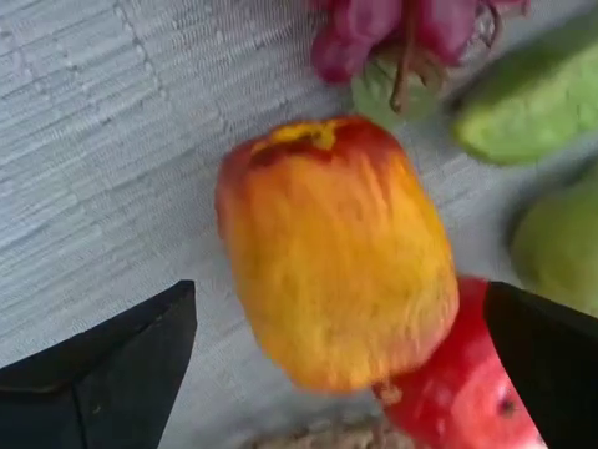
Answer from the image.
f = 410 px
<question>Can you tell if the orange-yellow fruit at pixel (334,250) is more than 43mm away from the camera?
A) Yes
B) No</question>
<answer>A</answer>
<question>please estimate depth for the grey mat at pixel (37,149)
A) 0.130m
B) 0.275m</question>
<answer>A</answer>
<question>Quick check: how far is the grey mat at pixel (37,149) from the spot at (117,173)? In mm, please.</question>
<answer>24mm.</answer>
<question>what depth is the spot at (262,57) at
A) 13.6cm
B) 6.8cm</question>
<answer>A</answer>
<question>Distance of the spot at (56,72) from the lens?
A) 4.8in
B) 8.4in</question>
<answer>A</answer>
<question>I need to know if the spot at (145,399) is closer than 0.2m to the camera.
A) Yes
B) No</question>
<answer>A</answer>
